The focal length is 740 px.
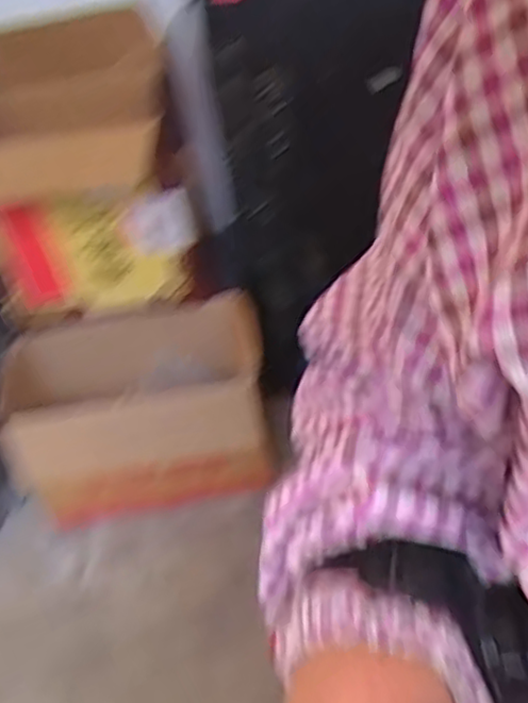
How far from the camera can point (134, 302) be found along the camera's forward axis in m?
0.939

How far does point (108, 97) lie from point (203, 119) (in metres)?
0.164

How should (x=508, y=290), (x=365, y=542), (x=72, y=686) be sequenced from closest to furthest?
1. (x=508, y=290)
2. (x=365, y=542)
3. (x=72, y=686)

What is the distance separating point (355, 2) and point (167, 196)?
1.004 ft

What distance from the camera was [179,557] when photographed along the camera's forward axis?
0.896 meters

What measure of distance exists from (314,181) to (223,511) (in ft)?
1.435

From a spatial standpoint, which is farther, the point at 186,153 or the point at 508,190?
the point at 186,153

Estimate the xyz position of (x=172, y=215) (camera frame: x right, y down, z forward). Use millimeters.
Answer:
(-107, -159, 863)

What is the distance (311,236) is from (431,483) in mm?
733

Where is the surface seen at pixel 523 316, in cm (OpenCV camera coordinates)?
(5.5, -0.7, 15.7)

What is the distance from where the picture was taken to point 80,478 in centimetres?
86.8

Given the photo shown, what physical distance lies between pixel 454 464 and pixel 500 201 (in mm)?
135

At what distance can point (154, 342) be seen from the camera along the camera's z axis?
3.146 feet

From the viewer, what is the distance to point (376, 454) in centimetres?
28.4

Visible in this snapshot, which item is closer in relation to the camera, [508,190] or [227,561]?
[508,190]

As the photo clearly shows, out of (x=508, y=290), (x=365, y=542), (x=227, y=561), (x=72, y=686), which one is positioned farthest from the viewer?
(x=227, y=561)

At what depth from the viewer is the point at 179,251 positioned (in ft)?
2.973

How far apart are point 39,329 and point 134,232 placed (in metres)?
0.210

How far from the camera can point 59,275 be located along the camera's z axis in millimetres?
937

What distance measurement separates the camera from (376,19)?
87.2 centimetres

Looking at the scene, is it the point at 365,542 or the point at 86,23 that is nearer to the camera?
the point at 365,542

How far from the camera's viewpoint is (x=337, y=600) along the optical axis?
0.243m

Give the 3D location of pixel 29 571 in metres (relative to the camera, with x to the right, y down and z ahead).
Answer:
(-0.291, 0.273, 0.903)
